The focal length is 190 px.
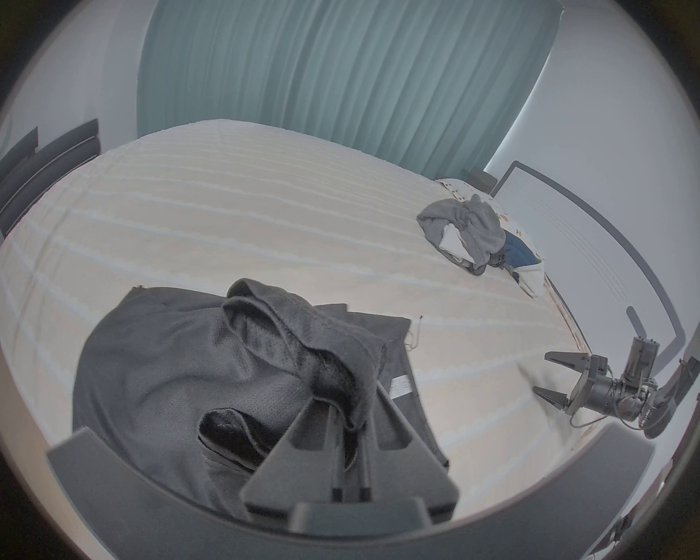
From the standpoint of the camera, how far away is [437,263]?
37.8 cm

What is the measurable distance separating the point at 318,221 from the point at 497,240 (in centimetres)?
42.0

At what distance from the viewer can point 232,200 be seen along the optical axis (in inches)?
11.73

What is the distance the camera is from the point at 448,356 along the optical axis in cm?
22.9

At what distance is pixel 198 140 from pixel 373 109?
46.44 inches

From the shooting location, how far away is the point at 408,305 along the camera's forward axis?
26.5 centimetres

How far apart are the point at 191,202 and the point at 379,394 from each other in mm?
389

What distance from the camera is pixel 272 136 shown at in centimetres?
71.4

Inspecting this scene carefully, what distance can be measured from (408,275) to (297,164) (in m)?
0.47

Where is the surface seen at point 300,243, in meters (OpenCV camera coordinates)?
(-0.073, -0.055, 0.278)

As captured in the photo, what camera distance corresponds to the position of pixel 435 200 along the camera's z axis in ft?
2.49

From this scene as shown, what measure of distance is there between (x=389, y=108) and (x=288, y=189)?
1.30m

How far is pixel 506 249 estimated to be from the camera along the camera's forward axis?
496 mm

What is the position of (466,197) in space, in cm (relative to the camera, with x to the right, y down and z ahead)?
(67.3, -47.4, 92.1)

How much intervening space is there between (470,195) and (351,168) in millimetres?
727

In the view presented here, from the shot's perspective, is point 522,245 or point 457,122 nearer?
point 522,245

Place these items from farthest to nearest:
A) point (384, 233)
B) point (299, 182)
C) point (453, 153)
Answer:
1. point (453, 153)
2. point (299, 182)
3. point (384, 233)

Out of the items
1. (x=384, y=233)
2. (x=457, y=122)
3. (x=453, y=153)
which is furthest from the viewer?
(x=453, y=153)

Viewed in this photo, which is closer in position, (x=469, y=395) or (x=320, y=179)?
(x=469, y=395)

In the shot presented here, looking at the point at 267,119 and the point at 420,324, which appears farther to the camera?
the point at 267,119

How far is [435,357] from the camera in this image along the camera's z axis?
22.1 centimetres

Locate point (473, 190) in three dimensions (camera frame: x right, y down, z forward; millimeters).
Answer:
(764, -554, 969)

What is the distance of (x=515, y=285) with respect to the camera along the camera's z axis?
48.4 centimetres
